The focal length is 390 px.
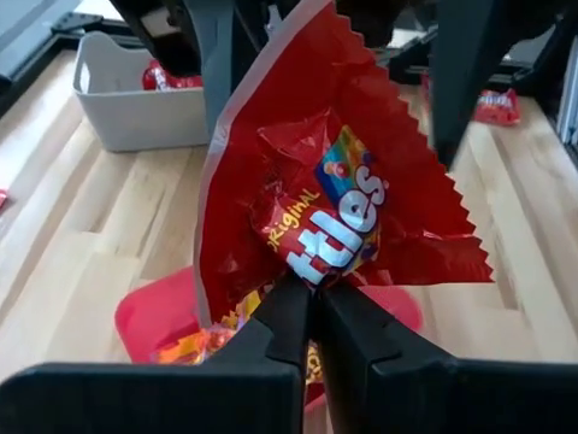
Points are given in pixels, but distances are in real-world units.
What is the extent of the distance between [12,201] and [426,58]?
1.858 ft

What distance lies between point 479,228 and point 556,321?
112 mm

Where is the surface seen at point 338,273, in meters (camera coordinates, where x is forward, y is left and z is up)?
(0.094, -0.012, -0.013)

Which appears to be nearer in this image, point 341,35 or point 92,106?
point 341,35

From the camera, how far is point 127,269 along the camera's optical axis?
1.154 ft

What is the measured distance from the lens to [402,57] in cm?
57.5

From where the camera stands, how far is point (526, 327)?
0.350 meters

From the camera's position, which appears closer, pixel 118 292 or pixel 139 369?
pixel 139 369

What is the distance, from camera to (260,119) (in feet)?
0.324

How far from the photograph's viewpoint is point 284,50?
0.092 meters

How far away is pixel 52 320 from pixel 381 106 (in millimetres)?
329

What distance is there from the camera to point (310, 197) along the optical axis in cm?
10.0

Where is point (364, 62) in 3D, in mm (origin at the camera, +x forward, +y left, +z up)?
(95, -18, 37)

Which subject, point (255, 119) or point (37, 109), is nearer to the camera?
point (255, 119)

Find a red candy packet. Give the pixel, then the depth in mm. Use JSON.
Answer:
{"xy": [329, 199], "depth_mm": 99}

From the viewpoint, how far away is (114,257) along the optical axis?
359 mm

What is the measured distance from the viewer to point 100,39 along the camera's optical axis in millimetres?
464

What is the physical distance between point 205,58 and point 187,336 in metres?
0.248
